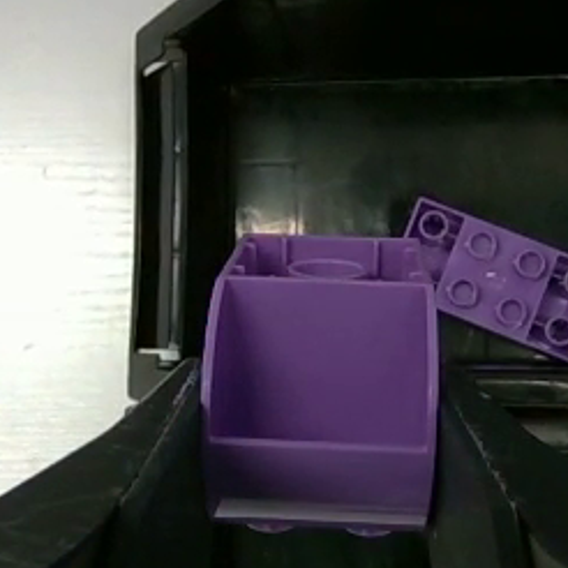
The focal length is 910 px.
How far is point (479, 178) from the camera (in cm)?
30.9
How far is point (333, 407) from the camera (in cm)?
12.6
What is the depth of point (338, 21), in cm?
26.3
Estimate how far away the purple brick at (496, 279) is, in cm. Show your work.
Real size ≈ 3.1 cm
Opposite edges: (478, 327), (514, 234)
Apparent size = √((514 - 478)² + (327 - 234)²) = 100 px
Depth = focal length · real size / apparent size = 910 · 3.1 / 100 = 28.2 cm
